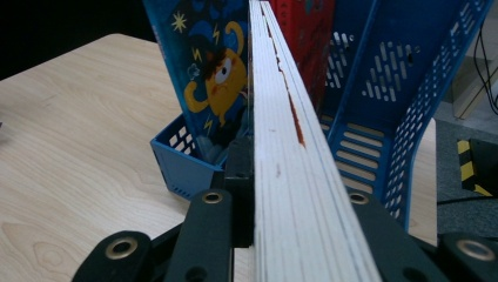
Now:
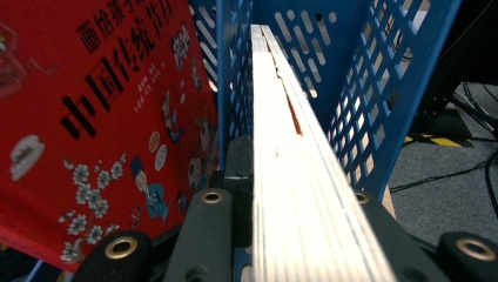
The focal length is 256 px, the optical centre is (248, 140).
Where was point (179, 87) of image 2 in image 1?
[319, 71]
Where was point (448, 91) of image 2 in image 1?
out of view
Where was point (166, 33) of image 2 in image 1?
[323, 42]
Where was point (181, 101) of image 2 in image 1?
[317, 78]
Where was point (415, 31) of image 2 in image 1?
[454, 56]
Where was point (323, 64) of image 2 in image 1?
[405, 78]
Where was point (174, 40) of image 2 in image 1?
[323, 46]
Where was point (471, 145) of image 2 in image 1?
out of view
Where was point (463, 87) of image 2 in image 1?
out of view
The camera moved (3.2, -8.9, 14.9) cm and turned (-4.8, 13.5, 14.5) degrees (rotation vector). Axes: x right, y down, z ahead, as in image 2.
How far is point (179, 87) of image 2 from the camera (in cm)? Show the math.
Match in image 1: (319, 71)
Lens distortion: small
Corrected for the turn = (319, 71) rotated by (4.8, -13.5, -14.5) degrees = (237, 42)
Parallax in x = 237 - 179 = 58 px
Pixels from centre = 237 - 248 = -11 px
Depth = (focal length * move right - pixels from centre * move ahead) / parallax = (256 * 3.2 - (-11) * 14.9) / 58 = (819.2 - (-163.9)) / 58 = 983.1 / 58 = 16.9 cm
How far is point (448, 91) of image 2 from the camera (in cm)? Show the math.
Match in image 1: out of view, so can't triangulate
Depth: about 104.6 cm
